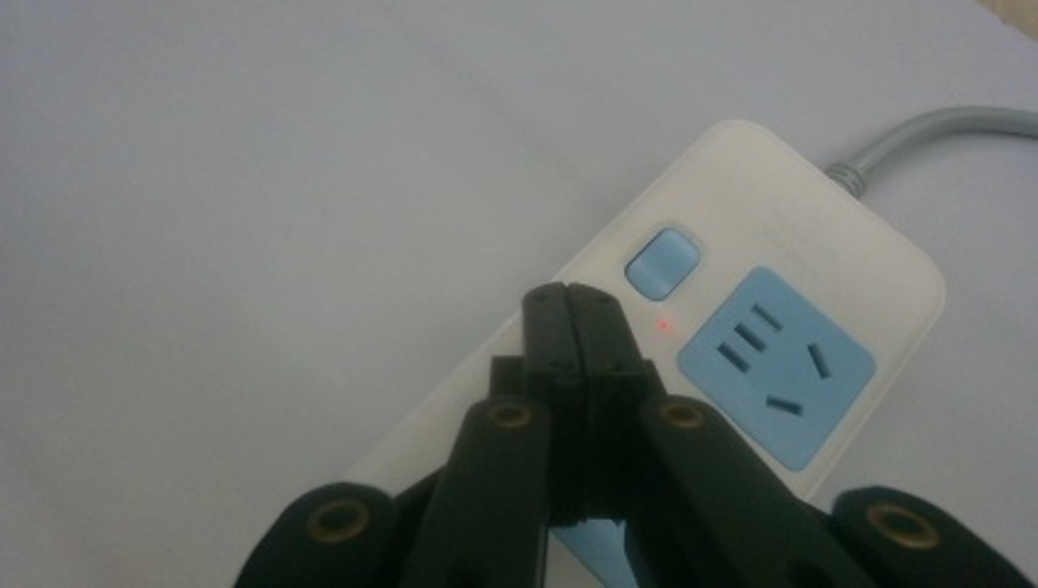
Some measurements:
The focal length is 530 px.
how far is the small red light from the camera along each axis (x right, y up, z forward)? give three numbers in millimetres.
32, -7, 117
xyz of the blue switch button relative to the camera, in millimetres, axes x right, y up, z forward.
33, 9, 122
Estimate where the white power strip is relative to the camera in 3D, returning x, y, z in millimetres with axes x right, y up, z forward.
58, 12, 125
